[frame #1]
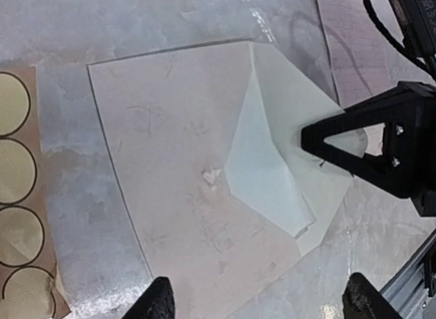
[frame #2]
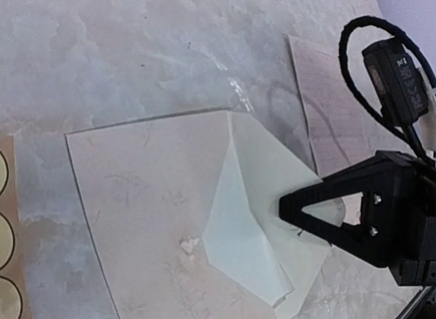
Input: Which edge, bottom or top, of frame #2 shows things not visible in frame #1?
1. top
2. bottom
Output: 1. top
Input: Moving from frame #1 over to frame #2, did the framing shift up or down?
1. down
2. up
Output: 2. up
